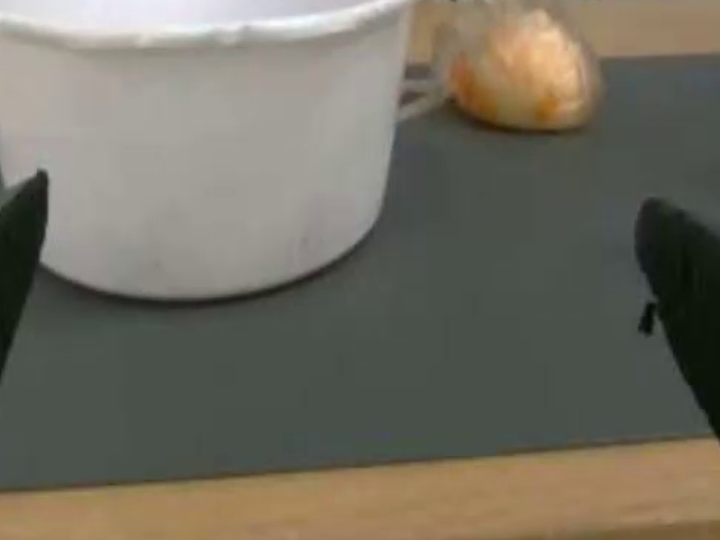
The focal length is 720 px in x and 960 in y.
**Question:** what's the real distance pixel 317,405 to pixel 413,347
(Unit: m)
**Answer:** 0.046 metres

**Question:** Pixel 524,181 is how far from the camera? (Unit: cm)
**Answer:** 40.5 centimetres

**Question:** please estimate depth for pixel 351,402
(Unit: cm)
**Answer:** 26.2 centimetres

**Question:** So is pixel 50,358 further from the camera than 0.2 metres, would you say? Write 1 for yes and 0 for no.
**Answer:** 1

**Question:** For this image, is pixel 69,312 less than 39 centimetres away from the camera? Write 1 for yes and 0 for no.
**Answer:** 1

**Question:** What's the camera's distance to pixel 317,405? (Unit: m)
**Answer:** 0.260 metres

